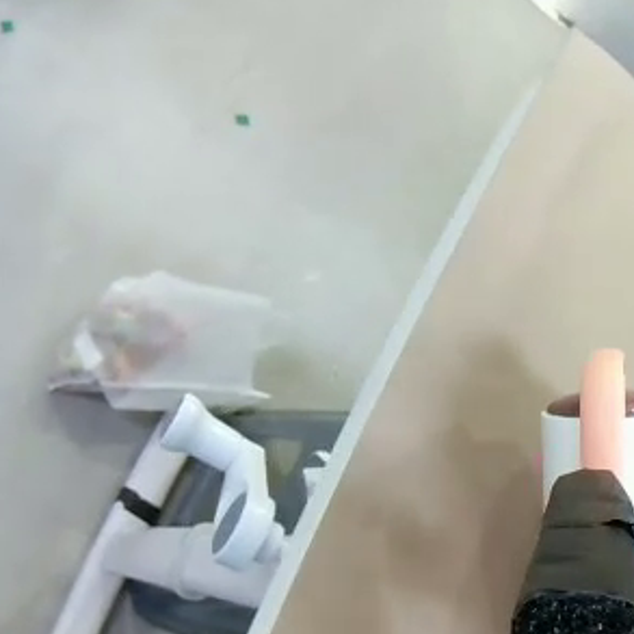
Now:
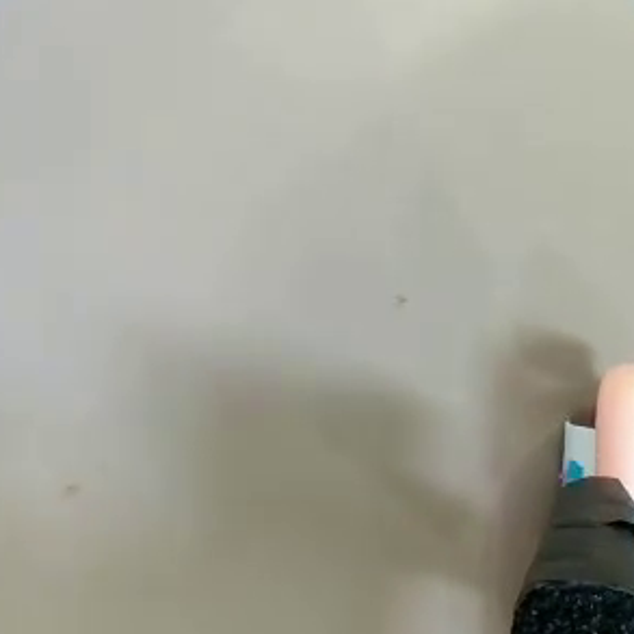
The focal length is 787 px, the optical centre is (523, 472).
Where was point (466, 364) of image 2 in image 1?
out of view
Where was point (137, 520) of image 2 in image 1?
hidden
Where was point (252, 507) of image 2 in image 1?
hidden
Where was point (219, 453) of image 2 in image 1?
hidden
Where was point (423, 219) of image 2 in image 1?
out of view
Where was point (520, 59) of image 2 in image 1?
out of view
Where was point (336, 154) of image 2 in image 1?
out of view
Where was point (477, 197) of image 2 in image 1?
out of view
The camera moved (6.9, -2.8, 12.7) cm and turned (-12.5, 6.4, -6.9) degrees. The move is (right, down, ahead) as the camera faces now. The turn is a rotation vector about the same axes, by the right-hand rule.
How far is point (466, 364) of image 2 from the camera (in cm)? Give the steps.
In image 1: out of view, so can't triangulate
Depth by eye ≈ 22.4 cm
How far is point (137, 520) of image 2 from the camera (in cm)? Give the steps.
In image 1: hidden, so can't triangulate
Depth by eye ≈ 16.2 cm
